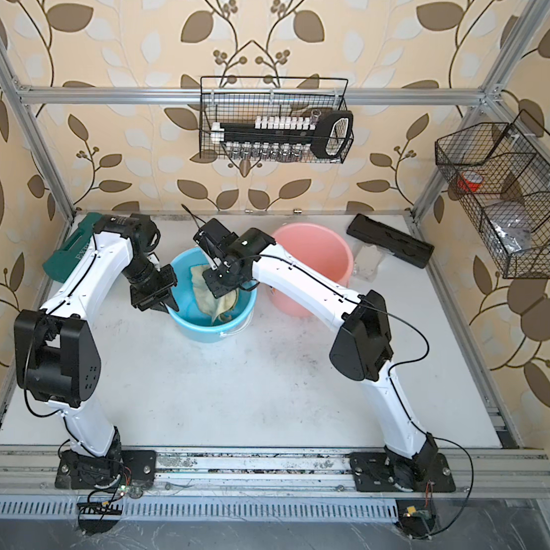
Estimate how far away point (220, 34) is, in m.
0.836
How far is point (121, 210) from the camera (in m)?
1.250
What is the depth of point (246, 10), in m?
0.800
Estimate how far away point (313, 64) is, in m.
0.885
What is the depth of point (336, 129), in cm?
83.0
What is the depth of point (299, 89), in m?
0.931
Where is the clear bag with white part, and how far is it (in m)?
(366, 267), 1.039 m
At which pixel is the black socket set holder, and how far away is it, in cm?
(327, 132), 84.7 cm
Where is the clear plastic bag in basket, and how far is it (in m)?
(515, 235), 0.732 m
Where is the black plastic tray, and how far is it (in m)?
(416, 252), 1.093 m
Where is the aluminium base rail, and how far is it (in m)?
(520, 487), 0.743 m
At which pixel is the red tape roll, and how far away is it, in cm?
(467, 179), 88.9 cm
